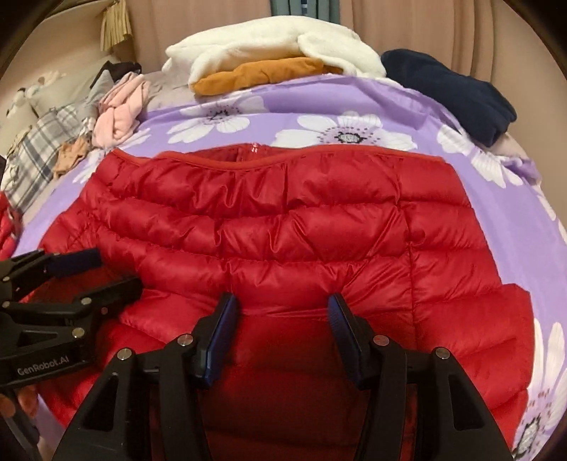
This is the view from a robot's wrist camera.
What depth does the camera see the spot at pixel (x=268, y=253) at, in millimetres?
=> I'd estimate 118 millimetres.
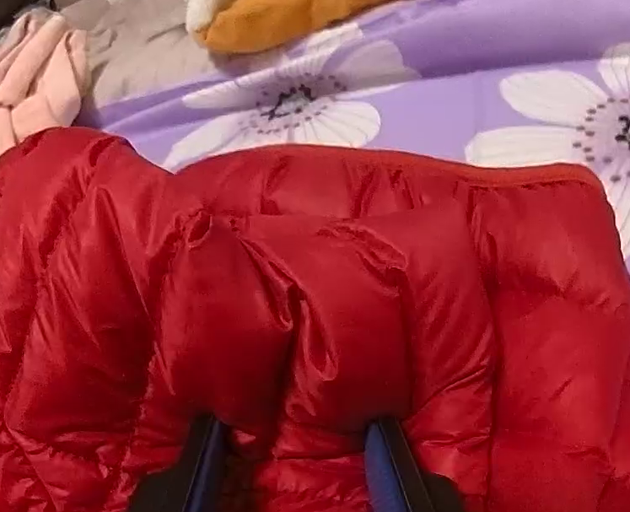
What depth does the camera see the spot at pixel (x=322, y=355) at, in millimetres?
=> I'd estimate 108 millimetres.
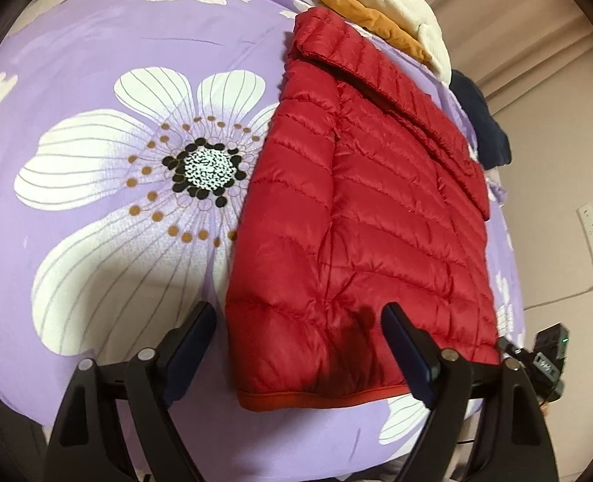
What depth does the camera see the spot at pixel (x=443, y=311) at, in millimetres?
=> I'd estimate 146 millimetres.
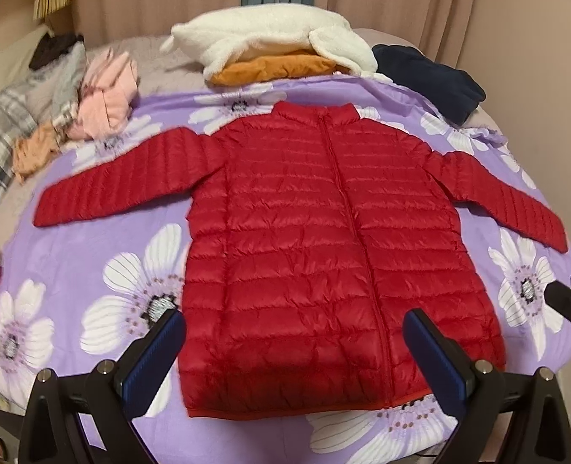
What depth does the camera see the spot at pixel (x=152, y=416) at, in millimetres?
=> I'd estimate 186 millimetres.
